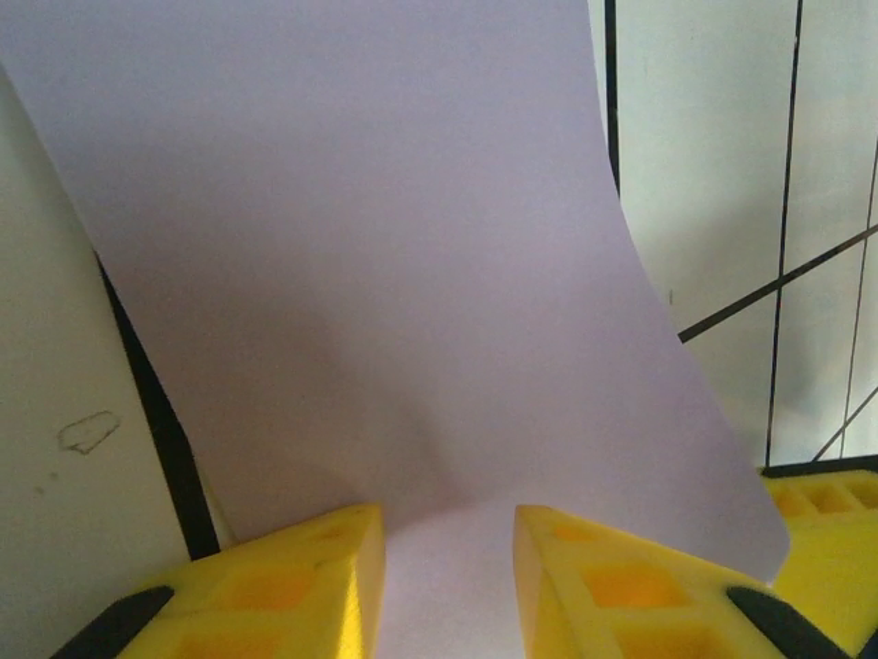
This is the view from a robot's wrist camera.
Sideways, where's the paper at (x=349, y=209) compared to the fingertips (mm)?
left: 15
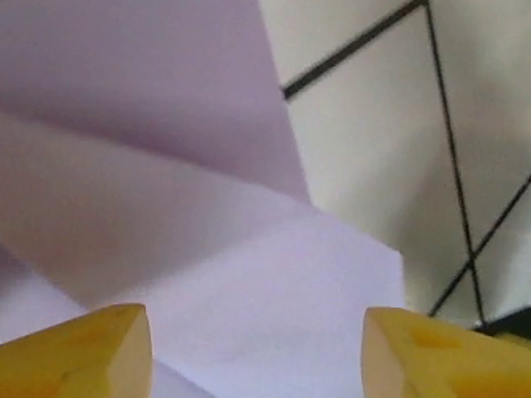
Sideways, where's the paper at (x=94, y=124) compared to the fingertips (mm)?
left: 29
